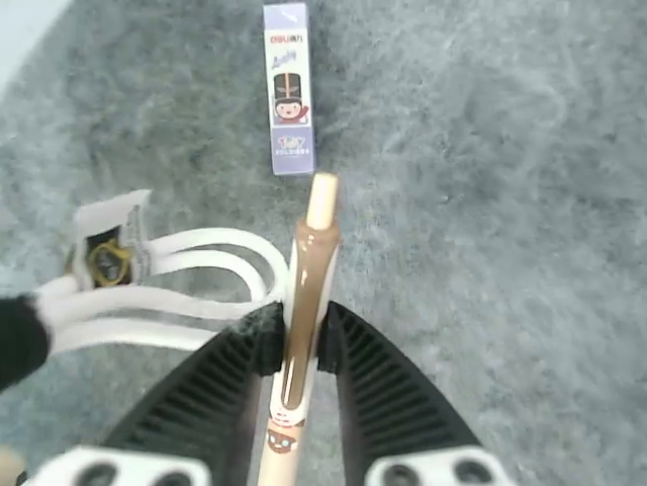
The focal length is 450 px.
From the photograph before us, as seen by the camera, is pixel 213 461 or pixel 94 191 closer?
pixel 213 461

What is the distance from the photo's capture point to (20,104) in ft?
0.69

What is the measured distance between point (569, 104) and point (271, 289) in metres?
0.15

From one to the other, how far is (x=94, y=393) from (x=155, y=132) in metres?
0.13

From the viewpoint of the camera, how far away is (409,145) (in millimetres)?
196

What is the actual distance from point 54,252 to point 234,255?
92mm

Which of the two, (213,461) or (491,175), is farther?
(491,175)

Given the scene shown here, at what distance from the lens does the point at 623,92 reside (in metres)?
0.19

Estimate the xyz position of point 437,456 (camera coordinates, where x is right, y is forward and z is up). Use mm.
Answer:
(18, 78, -36)

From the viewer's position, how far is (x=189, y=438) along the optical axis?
0.273 feet

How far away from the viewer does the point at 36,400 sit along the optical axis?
224mm

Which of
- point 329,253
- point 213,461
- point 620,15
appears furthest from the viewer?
point 620,15

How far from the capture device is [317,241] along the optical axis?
0.11 metres

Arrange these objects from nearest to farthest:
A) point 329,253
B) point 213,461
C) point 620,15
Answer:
point 213,461 < point 329,253 < point 620,15

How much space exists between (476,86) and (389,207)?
6.1 centimetres

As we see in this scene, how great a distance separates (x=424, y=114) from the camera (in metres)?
0.19

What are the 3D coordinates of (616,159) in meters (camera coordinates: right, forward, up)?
(0.120, 0.193, 0.036)

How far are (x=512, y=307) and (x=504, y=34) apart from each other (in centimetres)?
11.4

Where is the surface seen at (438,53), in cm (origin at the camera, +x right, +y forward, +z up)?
(4.4, 19.0, 7.9)

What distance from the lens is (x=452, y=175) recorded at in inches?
7.75

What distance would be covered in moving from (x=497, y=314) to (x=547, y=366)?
0.106 ft

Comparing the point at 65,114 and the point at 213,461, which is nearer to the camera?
the point at 213,461

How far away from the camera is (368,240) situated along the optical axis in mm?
201
